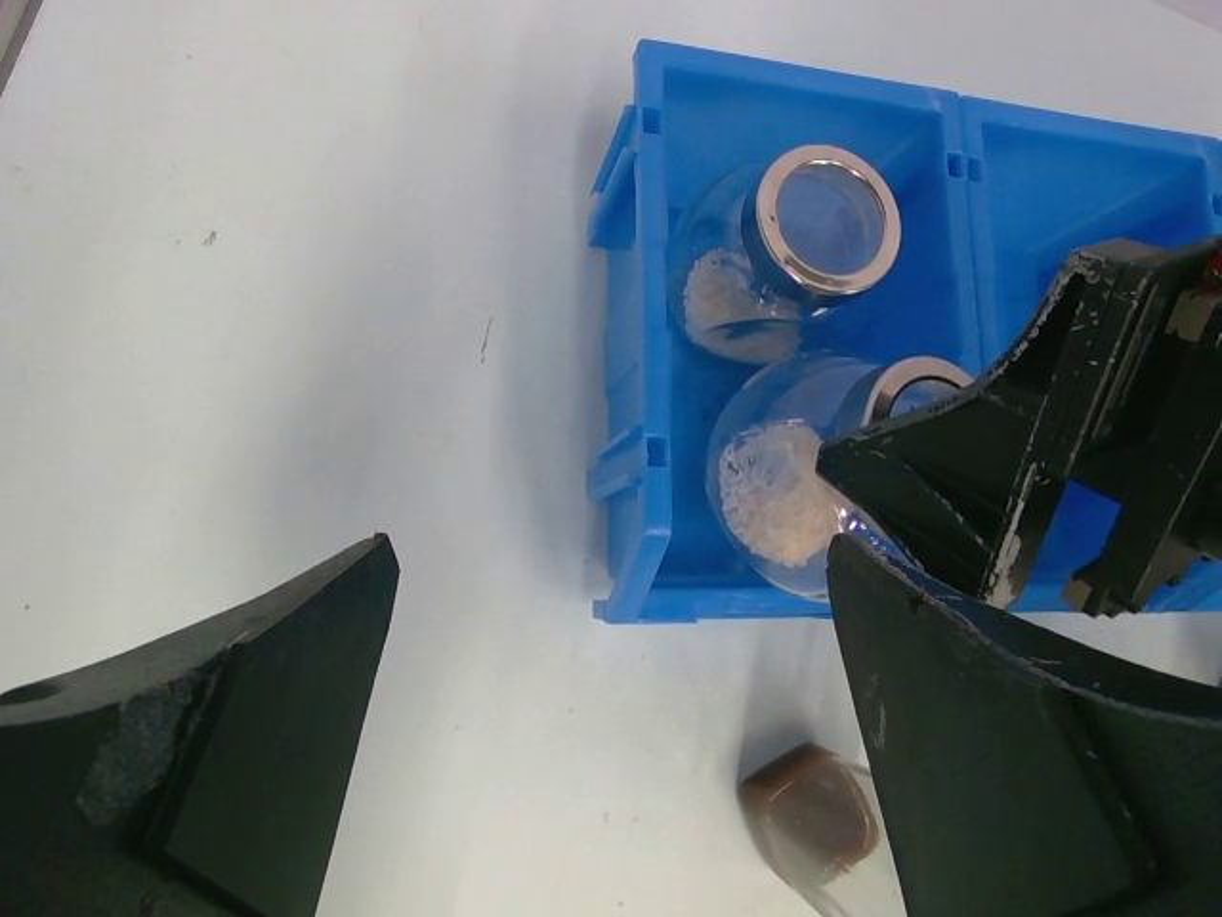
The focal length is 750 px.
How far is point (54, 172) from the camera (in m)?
0.344
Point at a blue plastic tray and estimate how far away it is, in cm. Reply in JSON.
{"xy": [1007, 220], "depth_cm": 42.7}
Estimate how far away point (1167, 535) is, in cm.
17.2
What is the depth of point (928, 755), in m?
0.100
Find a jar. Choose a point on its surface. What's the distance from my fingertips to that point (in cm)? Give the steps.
Where the fingertips would meet: pixel (608, 553), depth: about 14.9 cm
Jar: pixel (795, 234), depth: about 31.3 cm
Ahead = object depth - fingertip depth = 31.3 - 14.9 = 16.4 cm
Right of the fingertips: about 7.7 cm
Down from the fingertips: about -11.5 cm
Distance = sqrt(ahead^2 + right^2 + down^2) = sqrt(16.4^2 + 7.7^2 + (-11.5)^2) = 21.5 cm
